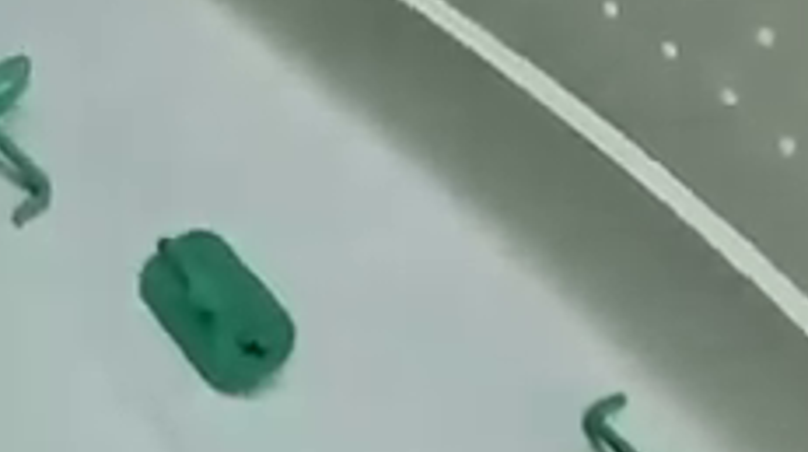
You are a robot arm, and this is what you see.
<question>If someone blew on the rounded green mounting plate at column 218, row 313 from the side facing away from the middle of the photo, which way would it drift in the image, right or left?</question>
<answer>Right</answer>
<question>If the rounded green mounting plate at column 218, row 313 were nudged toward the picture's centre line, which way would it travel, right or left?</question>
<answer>Right</answer>
